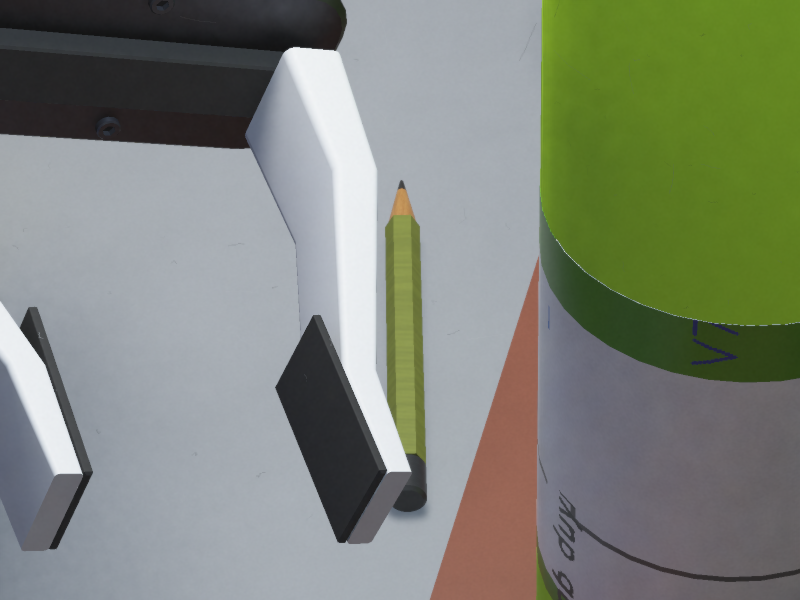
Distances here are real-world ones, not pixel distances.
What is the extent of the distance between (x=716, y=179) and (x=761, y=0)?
0.04 meters

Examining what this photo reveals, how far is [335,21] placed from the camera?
0.52 meters

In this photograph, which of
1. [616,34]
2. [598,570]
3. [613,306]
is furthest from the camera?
[598,570]

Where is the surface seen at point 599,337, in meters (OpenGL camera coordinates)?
(0.043, -0.008, -0.559)

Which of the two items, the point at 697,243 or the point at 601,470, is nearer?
the point at 697,243

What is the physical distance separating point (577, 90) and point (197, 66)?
0.08 meters

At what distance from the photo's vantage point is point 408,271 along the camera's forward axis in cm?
77.4

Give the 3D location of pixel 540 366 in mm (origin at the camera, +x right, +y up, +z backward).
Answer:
(32, -15, -598)

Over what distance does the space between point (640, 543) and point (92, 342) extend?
23.5cm

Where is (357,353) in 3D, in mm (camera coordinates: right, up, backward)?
(-7, -9, -458)

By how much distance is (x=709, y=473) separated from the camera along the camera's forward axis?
56.8 centimetres

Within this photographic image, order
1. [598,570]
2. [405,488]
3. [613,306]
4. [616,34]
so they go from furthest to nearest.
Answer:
[405,488] > [598,570] > [613,306] > [616,34]

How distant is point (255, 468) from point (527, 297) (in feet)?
0.34

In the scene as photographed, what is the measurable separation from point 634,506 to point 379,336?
0.646ft

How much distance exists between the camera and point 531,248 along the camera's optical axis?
79.5 centimetres

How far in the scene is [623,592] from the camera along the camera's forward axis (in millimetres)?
604

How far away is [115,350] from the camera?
767mm

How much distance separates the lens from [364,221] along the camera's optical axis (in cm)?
48.4

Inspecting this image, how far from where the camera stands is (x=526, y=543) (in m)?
0.70

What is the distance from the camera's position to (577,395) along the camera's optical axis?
0.58 m

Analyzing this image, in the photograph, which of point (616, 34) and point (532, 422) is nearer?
point (616, 34)

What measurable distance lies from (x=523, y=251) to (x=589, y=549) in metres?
0.20

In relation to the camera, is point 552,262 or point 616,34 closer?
point 616,34
